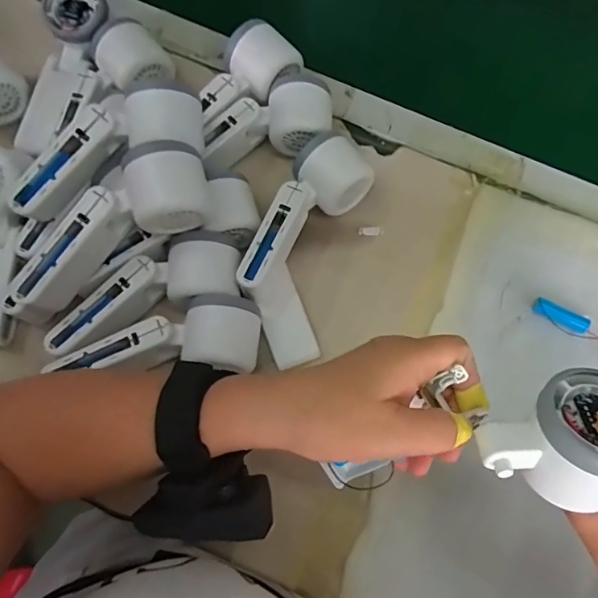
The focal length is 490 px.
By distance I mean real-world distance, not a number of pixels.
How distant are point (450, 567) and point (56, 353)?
35.0 cm

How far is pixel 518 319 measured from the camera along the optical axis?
0.432 meters

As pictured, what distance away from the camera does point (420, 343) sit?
0.860 feet

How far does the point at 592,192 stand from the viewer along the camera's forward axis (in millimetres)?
457

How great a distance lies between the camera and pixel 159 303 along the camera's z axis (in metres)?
0.445

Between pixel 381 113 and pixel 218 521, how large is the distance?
0.407m

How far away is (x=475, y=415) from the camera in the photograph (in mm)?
261

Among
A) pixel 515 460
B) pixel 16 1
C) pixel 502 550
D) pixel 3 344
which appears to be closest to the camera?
pixel 515 460

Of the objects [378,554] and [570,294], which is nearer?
[378,554]

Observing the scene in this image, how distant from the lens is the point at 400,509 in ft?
1.283

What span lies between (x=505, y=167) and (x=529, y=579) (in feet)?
1.203

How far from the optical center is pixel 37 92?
486 millimetres

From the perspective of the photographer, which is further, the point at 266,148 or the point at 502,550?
the point at 266,148

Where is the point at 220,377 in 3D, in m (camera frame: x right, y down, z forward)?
(-0.040, 0.044, 0.276)

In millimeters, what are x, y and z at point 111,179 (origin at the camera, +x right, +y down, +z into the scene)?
(-150, -97, 429)

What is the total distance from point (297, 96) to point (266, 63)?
4.3 cm

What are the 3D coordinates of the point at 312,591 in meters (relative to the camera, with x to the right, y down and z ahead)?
(0.014, 0.229, 0.377)

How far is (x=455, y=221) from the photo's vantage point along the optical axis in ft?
1.505

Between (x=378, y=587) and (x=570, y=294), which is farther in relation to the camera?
(x=570, y=294)

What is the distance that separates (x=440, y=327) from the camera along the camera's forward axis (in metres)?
0.428

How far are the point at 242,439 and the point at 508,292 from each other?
0.301 metres

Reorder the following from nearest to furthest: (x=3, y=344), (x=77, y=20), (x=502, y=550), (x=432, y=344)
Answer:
(x=432, y=344) < (x=502, y=550) < (x=3, y=344) < (x=77, y=20)

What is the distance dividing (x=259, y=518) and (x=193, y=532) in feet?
0.116
